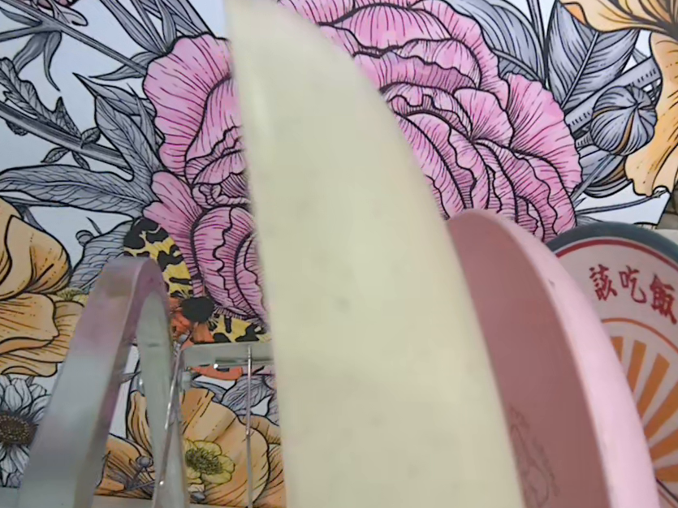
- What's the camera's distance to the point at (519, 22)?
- Approximately 0.361 m
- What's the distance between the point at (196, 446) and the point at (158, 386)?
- Approximately 0.339 m
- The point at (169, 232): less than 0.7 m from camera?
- Yep
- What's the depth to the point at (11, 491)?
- Approximately 0.646 m
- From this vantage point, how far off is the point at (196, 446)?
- Approximately 0.595 m
